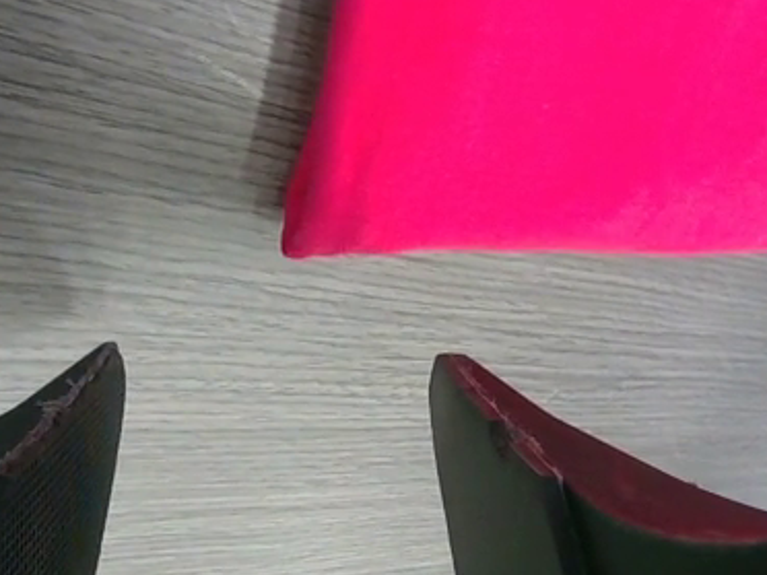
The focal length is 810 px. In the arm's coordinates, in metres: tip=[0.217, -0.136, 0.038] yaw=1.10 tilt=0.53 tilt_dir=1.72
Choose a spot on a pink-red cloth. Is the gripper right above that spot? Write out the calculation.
Pink-red cloth: at (650, 3)
Going straight down, the gripper lands at: (223, 284)
Error right in the image: about 0.087 m
Error up in the image: about 0.054 m
Image right, in the arm's axes = (cos(yaw), sin(yaw)) = (cos(1.10), sin(1.10)) = (0.454, 0.891)
Image up, in the arm's axes = (-sin(yaw), cos(yaw)) = (-0.891, 0.454)
Move = error right * image right + error up * image up = 0.087 * (0.454, 0.891) + 0.054 * (-0.891, 0.454) = (-0.009, 0.102) m
Target = tip + move = (0.217, -0.136) + (-0.009, 0.102) = (0.208, -0.034) m
Length of the move = sqrt((-0.009)^2 + 0.102^2) = 0.102 m
Lined up (within 0.02 m)? 0.102 >= 0.02, so no
